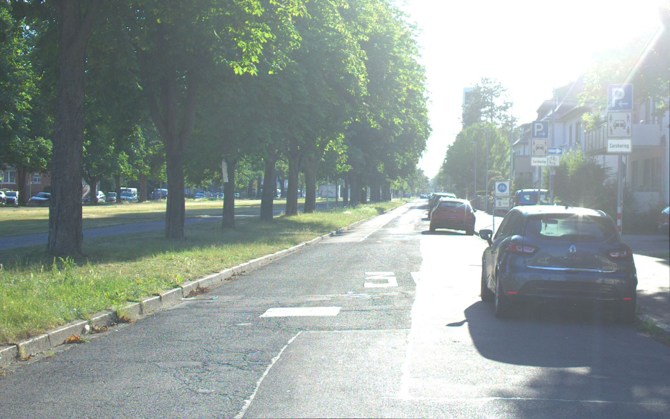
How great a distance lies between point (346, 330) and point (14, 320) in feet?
13.1

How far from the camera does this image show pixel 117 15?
2227 centimetres

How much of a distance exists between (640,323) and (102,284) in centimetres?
915

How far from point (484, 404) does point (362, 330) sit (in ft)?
17.5

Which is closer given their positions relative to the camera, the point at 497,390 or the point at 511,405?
the point at 511,405

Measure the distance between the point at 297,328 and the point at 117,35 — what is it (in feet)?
30.2

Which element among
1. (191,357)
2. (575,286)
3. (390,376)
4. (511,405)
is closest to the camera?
(511,405)

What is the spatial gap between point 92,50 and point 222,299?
607cm

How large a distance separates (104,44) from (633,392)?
17.5 meters

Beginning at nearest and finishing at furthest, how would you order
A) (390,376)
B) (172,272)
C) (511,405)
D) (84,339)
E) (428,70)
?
1. (511,405)
2. (390,376)
3. (84,339)
4. (172,272)
5. (428,70)

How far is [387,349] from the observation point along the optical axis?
12.6 m

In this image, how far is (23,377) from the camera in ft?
37.0

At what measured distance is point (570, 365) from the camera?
38.5 ft

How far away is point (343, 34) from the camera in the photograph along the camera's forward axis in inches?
1705

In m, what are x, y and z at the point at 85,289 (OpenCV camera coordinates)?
(-3.69, 1.25, 17.84)

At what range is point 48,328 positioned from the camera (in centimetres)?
1297

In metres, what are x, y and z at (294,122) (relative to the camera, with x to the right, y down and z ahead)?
(-1.39, -2.98, 43.53)

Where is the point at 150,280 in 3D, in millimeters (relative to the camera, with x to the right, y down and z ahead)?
(-3173, 1302, 20765)

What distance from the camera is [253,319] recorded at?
1623cm

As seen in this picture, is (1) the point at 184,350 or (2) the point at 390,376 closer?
(2) the point at 390,376

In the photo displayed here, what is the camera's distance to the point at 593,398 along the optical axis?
976 cm

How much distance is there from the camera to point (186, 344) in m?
13.6

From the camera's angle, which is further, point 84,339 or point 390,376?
point 84,339
